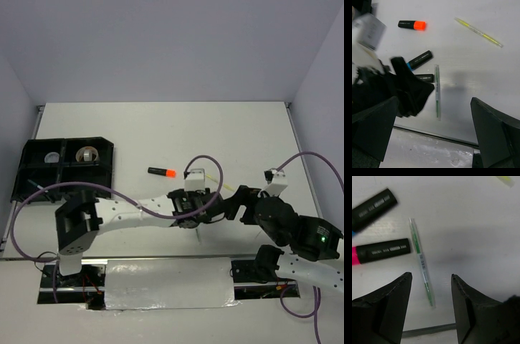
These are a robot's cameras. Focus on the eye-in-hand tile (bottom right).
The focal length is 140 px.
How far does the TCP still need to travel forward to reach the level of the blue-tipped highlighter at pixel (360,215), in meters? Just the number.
0.078
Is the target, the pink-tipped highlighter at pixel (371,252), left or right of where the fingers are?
left
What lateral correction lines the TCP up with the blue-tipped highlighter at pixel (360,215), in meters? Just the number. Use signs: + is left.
0.094
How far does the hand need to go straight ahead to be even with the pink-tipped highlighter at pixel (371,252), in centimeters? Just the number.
4.8
